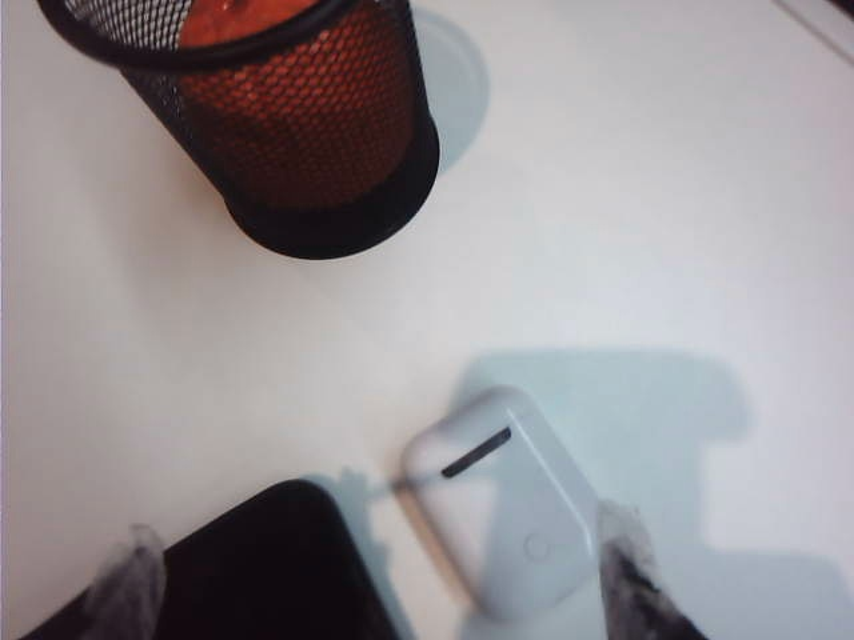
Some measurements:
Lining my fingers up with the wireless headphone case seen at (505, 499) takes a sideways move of three centimetres to the right.
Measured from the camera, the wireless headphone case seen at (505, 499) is seventeen centimetres away.
